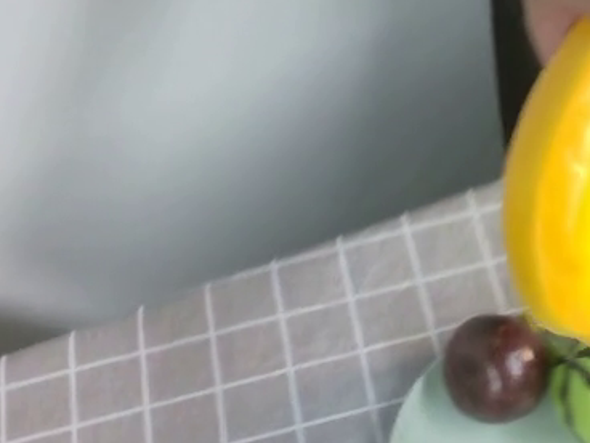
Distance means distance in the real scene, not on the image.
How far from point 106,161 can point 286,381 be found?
0.43m

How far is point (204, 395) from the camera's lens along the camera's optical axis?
2.204 feet

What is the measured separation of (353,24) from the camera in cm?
98.2

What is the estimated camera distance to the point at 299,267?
708 mm

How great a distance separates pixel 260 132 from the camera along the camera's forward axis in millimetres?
1066

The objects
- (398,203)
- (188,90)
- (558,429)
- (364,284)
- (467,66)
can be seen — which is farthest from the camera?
(398,203)

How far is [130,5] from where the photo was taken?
2.824 feet

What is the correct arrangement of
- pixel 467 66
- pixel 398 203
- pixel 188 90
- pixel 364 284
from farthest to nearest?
pixel 398 203, pixel 467 66, pixel 188 90, pixel 364 284

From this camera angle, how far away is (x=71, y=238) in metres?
1.09

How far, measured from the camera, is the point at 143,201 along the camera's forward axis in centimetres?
109.0

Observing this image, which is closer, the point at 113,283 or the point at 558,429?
the point at 558,429

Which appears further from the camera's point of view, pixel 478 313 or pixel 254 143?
pixel 254 143

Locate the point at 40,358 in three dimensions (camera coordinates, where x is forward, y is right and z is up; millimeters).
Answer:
(721, -181, -98)

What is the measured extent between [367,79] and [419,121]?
0.412 feet

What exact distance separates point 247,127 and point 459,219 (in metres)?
0.41

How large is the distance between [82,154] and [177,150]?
100 millimetres

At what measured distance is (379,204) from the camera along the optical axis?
1269mm

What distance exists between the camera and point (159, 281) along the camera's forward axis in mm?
1226

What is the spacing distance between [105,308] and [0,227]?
0.23 meters

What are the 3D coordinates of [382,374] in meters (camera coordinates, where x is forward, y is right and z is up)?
(0.646, 0.058, -0.102)

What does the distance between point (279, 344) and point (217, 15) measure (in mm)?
365

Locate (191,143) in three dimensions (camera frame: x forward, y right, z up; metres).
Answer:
(1.040, -0.109, 0.083)
